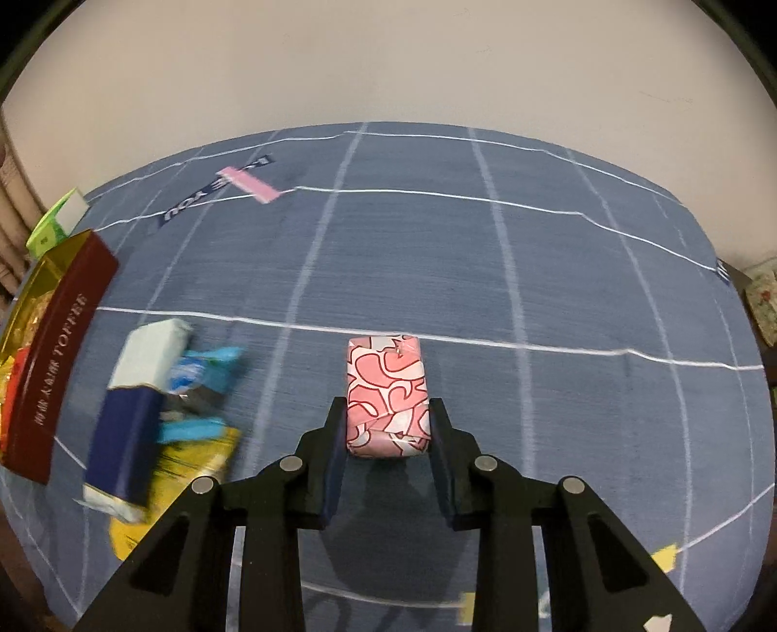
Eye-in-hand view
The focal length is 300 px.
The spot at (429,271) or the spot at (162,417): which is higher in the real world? The spot at (162,417).
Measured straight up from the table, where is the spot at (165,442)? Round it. 2 centimetres.
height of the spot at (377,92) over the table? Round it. 4 centimetres.
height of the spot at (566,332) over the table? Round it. 0 centimetres.
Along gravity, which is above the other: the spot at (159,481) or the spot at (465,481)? The spot at (465,481).
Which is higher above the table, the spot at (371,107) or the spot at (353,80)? The spot at (353,80).
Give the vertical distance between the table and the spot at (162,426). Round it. 2 centimetres.
